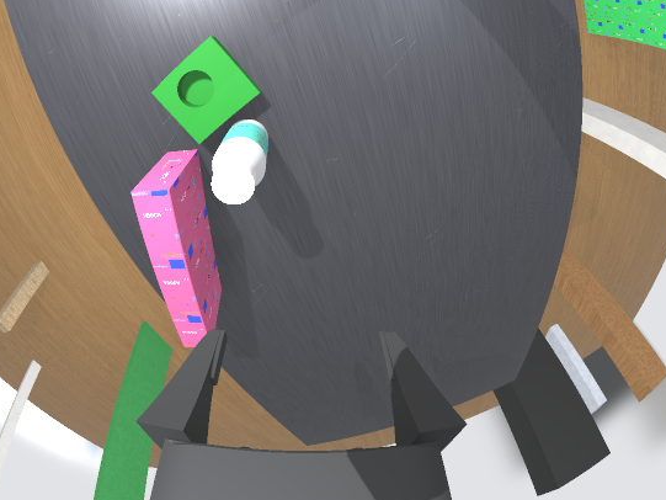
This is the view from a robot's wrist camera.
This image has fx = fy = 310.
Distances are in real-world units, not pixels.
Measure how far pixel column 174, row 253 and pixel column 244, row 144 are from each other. 110 mm
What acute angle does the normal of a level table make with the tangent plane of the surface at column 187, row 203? 0°
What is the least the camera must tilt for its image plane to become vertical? 53°
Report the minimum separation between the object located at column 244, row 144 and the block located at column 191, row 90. 9 mm
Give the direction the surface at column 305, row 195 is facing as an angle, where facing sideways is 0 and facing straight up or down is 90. 90°
